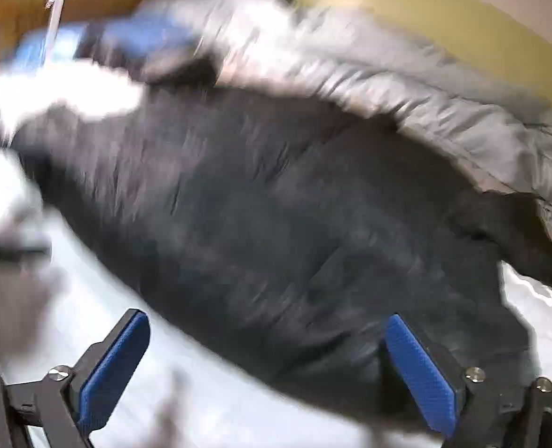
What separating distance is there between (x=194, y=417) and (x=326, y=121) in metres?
0.461

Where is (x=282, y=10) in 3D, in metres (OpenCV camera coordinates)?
(0.027, -0.656, 0.715)

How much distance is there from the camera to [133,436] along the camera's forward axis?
0.355ft

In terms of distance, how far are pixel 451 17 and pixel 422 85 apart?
48.3cm

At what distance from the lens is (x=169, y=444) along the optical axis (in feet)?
0.362

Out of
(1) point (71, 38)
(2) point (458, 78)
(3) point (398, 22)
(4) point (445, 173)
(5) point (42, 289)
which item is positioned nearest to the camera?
(5) point (42, 289)

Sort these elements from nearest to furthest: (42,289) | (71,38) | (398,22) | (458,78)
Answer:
(42,289) → (71,38) → (458,78) → (398,22)

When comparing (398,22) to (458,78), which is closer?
(458,78)

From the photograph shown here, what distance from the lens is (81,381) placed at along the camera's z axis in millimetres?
61

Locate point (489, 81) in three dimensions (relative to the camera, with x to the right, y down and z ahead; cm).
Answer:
(62.6, -41.6, 59.7)

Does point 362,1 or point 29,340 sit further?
point 362,1

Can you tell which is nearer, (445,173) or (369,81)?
(445,173)

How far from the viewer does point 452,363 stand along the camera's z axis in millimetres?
73

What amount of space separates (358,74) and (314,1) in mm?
574

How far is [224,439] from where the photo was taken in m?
0.120

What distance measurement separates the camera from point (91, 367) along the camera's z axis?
0.068 metres

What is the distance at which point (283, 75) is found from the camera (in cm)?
75.2

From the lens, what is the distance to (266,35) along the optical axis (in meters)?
0.753

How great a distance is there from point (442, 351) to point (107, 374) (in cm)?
11.0

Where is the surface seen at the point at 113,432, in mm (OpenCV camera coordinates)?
(-86, 111, 106)

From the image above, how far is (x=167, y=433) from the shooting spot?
115 mm

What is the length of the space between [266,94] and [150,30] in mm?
576

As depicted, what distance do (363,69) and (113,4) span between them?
1.000 meters
